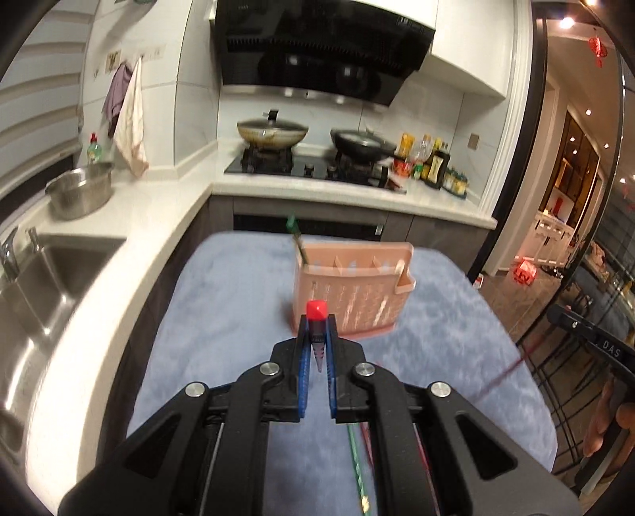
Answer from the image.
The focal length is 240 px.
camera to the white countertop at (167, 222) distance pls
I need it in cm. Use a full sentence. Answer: Along the camera's viewing axis, the white countertop at (167, 222) is 50.6 cm out.
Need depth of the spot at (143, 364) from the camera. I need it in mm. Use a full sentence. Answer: From the lens, the spot at (143, 364) is about 317 mm away.
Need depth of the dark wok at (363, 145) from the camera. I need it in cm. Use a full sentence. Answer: Relative to the camera, the dark wok at (363, 145) sits at a depth of 94.5 cm.
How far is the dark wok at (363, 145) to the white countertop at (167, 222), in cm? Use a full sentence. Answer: The dark wok at (363, 145) and the white countertop at (167, 222) sit about 81.1 cm from each other.
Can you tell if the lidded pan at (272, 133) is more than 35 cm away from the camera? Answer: yes
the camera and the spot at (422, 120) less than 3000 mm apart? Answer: yes
